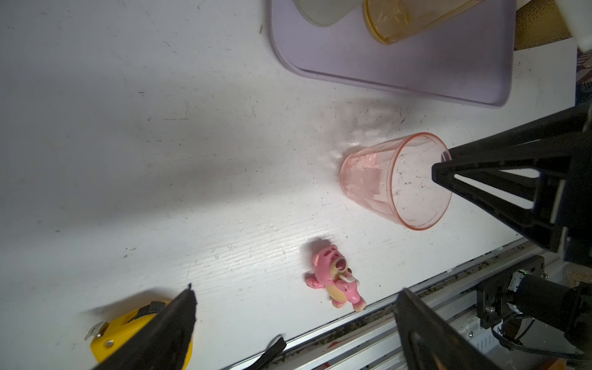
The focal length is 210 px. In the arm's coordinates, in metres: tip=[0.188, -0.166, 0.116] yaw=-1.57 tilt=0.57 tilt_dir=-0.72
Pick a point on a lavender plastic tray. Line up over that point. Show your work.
Lavender plastic tray: pixel (451, 63)
Spot straight below the gripper: (247, 233)
Gap right in the image ≈ 0.273 m
Gap up in the image ≈ 0.189 m
Image right, in the arm's axes = (cos(yaw), sin(yaw)) = (cos(-1.57), sin(-1.57)) = (0.001, -1.000)
Image up, in the arm's axes = (-sin(yaw), cos(yaw)) = (1.000, 0.001)
Move = gap right × image right + gap up × image up = 0.273 × (0.001, -1.000) + 0.189 × (1.000, 0.001) = (0.189, -0.273) m
New position = tip + move = (0.188, -0.166) + (0.189, -0.273) = (0.377, -0.439) m
Length of the move = √(0.189² + (-0.273)²) = 0.332 m
Lined up to begin with (within 0.02 m)? 0.332 ≥ 0.02, so no
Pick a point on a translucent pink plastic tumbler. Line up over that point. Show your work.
Translucent pink plastic tumbler: pixel (385, 176)
Spot straight below the gripper: (247, 233)
Gap right in the image ≈ 0.089 m
Gap up in the image ≈ 0.050 m
Image right, in the arm's axes = (cos(yaw), sin(yaw)) = (cos(-1.57), sin(-1.57)) = (0.001, -1.000)
Image up, in the arm's axes = (-sin(yaw), cos(yaw)) = (1.000, 0.001)
Move = gap right × image right + gap up × image up = 0.089 × (0.001, -1.000) + 0.050 × (1.000, 0.001) = (0.050, -0.089) m
New position = tip + move = (0.188, -0.166) + (0.050, -0.089) = (0.238, -0.255) m
Length of the move = √(0.050² + (-0.089)²) = 0.102 m
Lined up to begin with (within 0.02 m)? 0.102 ≥ 0.02, so no
